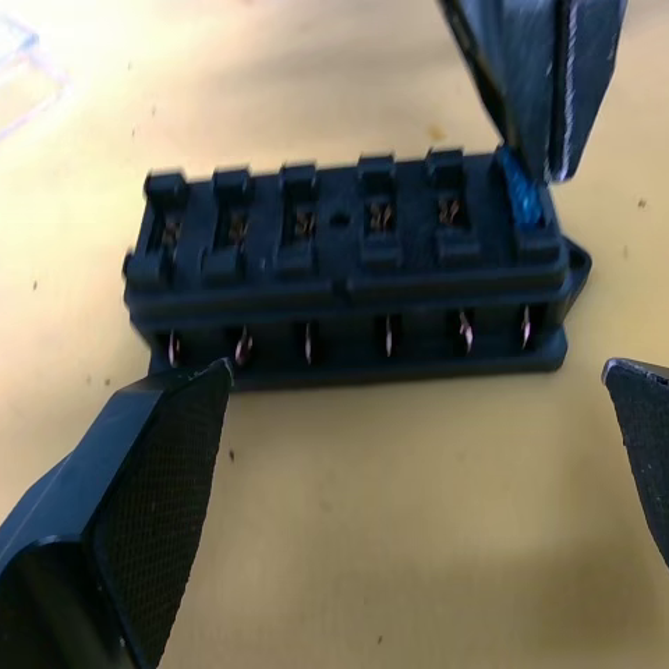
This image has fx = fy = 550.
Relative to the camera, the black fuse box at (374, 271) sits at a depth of 10.8 cm.
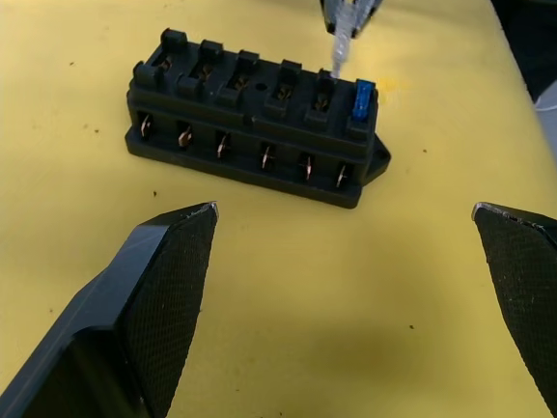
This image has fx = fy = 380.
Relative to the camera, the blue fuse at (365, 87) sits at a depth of 14.2 cm.
